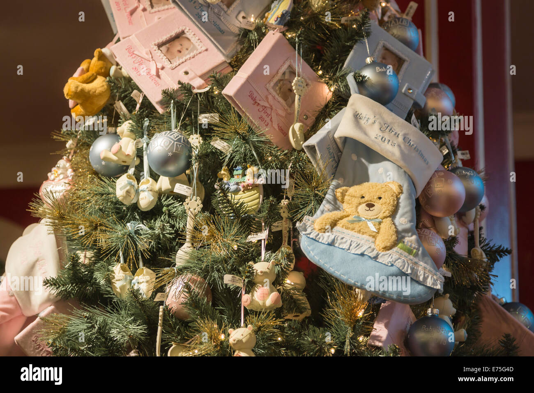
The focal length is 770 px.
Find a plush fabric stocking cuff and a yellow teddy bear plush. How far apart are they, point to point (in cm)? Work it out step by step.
Plush fabric stocking cuff: pixel (390, 138), depth ~ 139.6 cm
Yellow teddy bear plush: pixel (366, 212), depth ~ 135.5 cm
Offset in the image plane ~ 14.3 cm
Depth offset = 139.6 - 135.5 = 4.1 cm
Straight-line distance = sqrt(offset in the image plane**2 + depth offset**2) = sqrt(14.3**2 + 4.1**2) = 14.9 cm
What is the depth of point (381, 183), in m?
1.384
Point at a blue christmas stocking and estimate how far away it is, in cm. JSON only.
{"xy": [375, 206], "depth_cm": 135.7}
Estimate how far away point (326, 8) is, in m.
1.464
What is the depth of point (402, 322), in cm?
144.9
